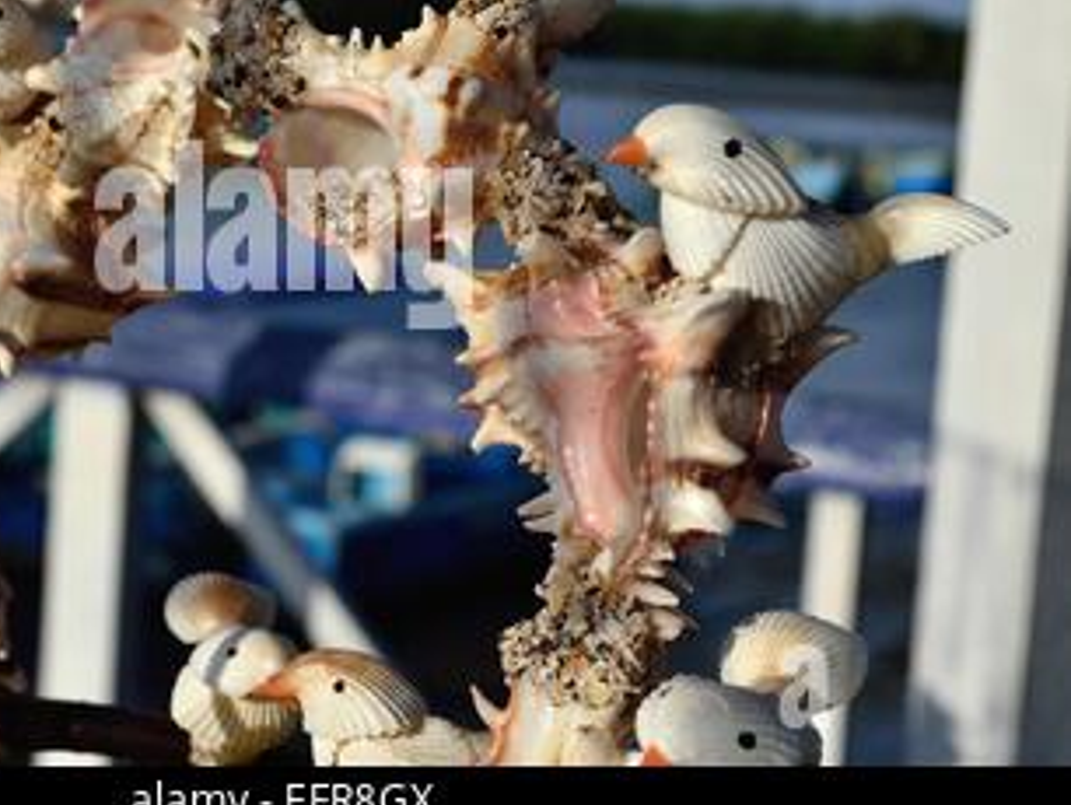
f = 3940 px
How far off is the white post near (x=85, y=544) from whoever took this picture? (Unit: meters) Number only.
4.65

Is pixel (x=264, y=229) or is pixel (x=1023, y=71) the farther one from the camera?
pixel (x=1023, y=71)

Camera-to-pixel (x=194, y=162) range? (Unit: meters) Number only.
2.68

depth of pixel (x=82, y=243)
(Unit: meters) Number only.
2.80

